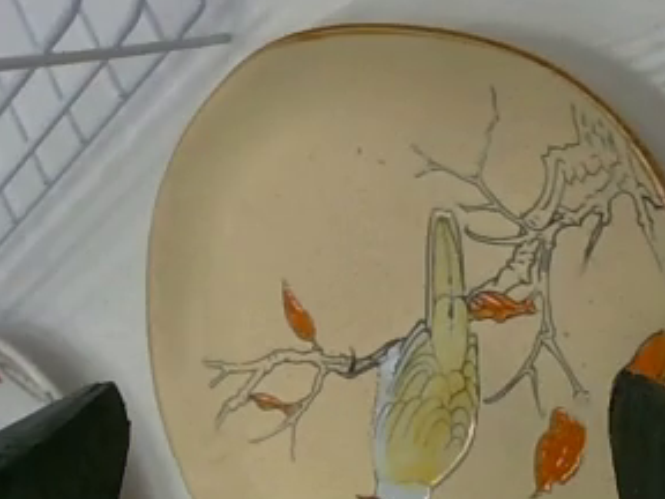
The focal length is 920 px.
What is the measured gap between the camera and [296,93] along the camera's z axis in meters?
0.280

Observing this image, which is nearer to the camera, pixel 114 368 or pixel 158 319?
pixel 158 319

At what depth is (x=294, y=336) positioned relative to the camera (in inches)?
12.20

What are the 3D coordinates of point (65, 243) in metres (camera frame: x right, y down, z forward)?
(-0.114, -0.002, 0.403)

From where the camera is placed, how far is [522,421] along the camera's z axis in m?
0.257

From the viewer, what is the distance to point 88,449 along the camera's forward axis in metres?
0.133

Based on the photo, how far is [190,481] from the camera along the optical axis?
1.095ft

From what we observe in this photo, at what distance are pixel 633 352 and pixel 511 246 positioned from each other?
4.5 centimetres

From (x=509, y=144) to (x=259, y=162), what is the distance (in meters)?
0.090

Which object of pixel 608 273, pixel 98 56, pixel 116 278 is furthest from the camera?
pixel 116 278

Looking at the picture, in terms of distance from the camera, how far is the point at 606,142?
216 mm

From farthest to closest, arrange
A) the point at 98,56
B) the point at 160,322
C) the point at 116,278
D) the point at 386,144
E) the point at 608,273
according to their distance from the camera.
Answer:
the point at 116,278 > the point at 160,322 > the point at 98,56 > the point at 386,144 > the point at 608,273

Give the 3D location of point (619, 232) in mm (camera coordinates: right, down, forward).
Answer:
(71, -4, 223)

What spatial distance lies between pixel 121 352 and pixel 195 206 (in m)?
0.101

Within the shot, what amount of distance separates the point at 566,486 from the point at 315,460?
0.096 m

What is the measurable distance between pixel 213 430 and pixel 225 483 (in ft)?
0.064

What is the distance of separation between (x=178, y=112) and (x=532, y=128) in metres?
0.156

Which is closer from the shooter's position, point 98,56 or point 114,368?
point 98,56

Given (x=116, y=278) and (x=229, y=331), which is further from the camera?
(x=116, y=278)

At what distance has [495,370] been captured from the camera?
0.261 meters

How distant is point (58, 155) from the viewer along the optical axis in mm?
396

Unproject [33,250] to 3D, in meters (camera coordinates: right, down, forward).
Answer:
(-0.133, 0.001, 0.419)

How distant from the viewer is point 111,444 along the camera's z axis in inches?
5.62
